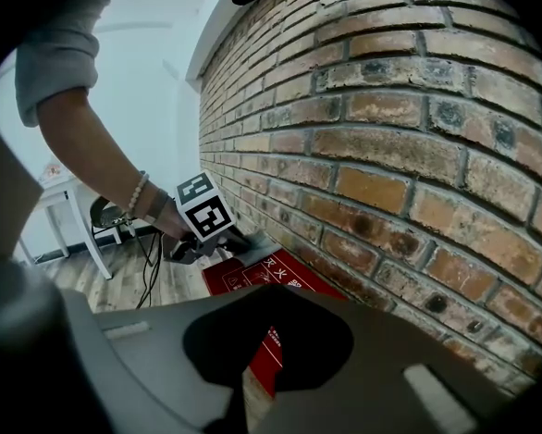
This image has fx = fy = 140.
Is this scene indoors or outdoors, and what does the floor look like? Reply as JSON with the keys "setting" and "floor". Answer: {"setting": "indoors", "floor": "wood-look planks"}
Need the farther of the point at <294, 220> and the box located at <273, 274> from the camera. Tell me briefly. Answer: The point at <294, 220>.
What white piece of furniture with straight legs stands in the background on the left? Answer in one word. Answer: Table
How much farther away does the point at <208, 271> sit than the point at <359, 301>? [millimeters] Tell me briefly. Answer: Looks like 58 mm.
Let me know whether the point at <319, 204> is farther from the camera than 140 mm. Reply YES or NO. Answer: YES
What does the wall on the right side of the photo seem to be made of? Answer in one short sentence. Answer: The wall seems to be made of bricks with grey mortar between them.
At what distance from the camera does the point at <249, 195> appear? [millimeters] Tell me briefly. Answer: 487 mm or so.
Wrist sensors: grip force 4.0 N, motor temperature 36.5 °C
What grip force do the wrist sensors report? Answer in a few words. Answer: 4.0 N
